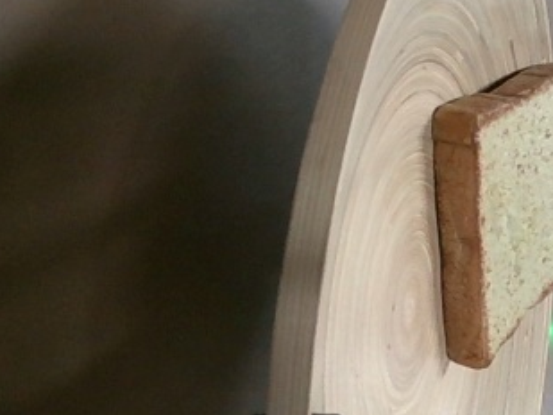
What distance is the bread near x=521, y=206 from the camera at?
Options: 11 inches | 7 inches | 4 inches | 17 inches
11 inches
What distance is the plate near x=387, y=206 from the camera at?
Options: 9 inches | 18 inches
9 inches
What distance is the surface at x=34, y=317 from the camera at?
Options: 7 inches | 12 inches
7 inches
